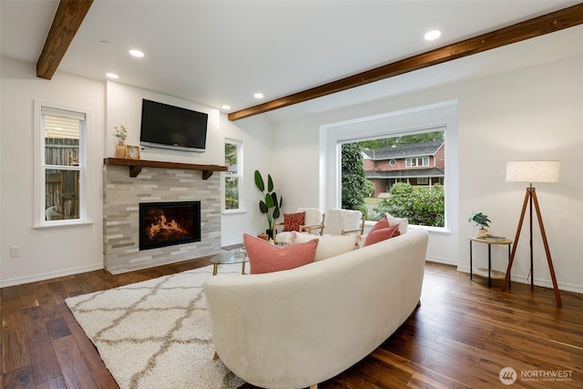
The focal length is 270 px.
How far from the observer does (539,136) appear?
3.29 meters

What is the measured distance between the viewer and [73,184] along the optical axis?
3846 mm

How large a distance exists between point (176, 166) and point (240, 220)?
190cm

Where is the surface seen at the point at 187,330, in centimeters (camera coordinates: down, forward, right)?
(114, 225, -88)

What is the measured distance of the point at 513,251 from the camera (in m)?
3.15

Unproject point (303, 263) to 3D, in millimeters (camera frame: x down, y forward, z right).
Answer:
(428, 1659, 76)

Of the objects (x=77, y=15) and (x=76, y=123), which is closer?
(x=77, y=15)

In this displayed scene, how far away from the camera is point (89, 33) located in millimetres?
2730

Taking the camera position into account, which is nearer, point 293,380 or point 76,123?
point 293,380

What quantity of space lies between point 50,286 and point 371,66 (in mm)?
4841

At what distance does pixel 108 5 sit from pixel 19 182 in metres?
2.58

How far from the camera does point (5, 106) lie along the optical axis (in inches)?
128

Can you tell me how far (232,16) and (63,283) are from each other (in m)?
3.72

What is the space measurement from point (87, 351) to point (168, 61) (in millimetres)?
3112

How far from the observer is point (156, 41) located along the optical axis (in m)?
2.87

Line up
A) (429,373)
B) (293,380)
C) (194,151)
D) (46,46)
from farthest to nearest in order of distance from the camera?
1. (194,151)
2. (46,46)
3. (429,373)
4. (293,380)

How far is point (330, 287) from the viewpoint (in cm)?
145

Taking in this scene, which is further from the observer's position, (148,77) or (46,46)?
(148,77)

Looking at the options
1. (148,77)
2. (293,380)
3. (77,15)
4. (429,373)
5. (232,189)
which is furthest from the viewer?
(232,189)

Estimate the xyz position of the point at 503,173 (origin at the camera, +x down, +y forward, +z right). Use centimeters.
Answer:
(-28, 356, 281)

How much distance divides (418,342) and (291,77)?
3450 millimetres

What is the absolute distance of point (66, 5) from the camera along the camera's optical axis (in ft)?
6.95

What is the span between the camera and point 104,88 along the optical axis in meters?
4.00
